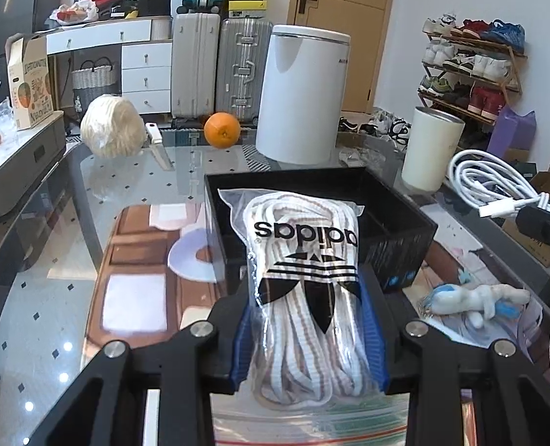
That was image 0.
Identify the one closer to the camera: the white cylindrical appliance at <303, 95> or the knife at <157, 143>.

white cylindrical appliance

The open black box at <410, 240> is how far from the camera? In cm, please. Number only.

21.6

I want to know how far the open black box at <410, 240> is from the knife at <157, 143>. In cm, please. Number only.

45.3

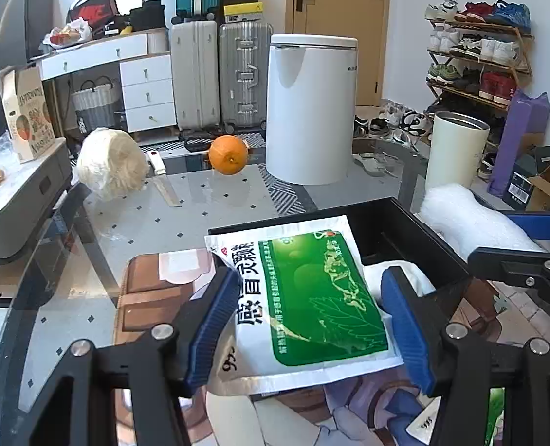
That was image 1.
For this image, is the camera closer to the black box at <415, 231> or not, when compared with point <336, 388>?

no

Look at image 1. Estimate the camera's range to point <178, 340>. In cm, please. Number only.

7.9

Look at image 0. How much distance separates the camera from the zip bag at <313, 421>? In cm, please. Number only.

16.0

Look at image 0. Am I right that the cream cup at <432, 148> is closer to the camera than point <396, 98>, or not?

yes

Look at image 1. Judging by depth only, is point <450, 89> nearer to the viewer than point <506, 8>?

no

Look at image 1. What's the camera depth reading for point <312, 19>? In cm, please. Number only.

195.7

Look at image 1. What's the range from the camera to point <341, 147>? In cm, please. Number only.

44.0

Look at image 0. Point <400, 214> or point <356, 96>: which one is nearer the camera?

point <400, 214>

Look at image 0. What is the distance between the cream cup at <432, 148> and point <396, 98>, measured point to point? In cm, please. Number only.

220.3

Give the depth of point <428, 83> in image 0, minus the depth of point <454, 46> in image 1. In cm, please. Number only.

32.9

